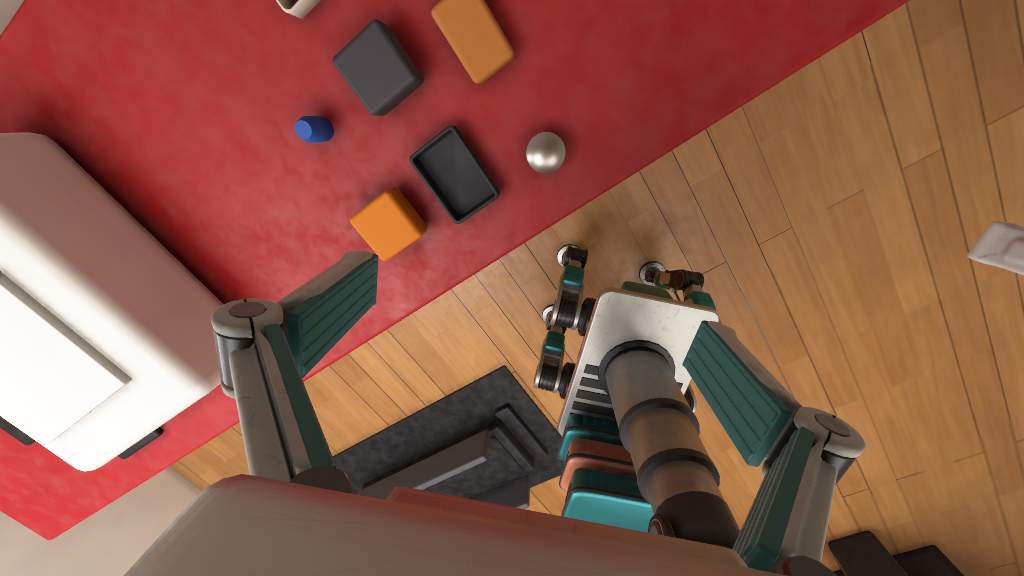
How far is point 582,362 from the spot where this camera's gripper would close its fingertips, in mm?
869

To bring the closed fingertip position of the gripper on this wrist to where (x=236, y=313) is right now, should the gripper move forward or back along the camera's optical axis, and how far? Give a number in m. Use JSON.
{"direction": "back", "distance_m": 0.067}

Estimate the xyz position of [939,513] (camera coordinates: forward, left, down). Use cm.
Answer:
(187.9, -211.3, 111.5)

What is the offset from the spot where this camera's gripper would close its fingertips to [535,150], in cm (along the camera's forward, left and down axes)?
(40.2, -2.5, -21.8)

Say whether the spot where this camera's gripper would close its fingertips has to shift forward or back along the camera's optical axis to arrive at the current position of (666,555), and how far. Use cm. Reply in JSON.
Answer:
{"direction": "back", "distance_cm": 12.2}

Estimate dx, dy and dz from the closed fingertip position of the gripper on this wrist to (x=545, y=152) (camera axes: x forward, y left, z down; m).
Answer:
(0.402, -0.040, -0.215)

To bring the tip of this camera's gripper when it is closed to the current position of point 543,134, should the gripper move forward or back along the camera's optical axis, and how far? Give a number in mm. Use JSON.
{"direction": "forward", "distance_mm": 400}

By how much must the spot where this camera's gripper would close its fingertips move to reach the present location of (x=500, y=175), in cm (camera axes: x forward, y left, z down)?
(45.4, 3.0, -19.5)

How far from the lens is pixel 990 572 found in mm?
2024

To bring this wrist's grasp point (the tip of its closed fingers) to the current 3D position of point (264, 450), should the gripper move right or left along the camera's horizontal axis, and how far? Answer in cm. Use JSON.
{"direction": "left", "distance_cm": 6.1}

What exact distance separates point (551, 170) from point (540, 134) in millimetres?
55

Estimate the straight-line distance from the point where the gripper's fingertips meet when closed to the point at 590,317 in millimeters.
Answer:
854

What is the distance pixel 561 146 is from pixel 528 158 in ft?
0.17

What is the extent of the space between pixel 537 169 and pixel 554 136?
54 millimetres

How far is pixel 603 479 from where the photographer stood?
2.839 ft

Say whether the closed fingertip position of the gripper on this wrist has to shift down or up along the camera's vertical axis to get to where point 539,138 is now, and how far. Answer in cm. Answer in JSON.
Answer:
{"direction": "up", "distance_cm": 23.5}

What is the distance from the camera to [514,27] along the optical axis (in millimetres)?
542

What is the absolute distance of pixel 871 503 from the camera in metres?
1.88

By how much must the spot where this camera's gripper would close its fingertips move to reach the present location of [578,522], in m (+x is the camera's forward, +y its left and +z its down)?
(-0.115, 0.001, 0.025)

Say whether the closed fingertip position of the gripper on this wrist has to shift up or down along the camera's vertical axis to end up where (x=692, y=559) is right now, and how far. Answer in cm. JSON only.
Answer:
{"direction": "down", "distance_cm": 2.6}
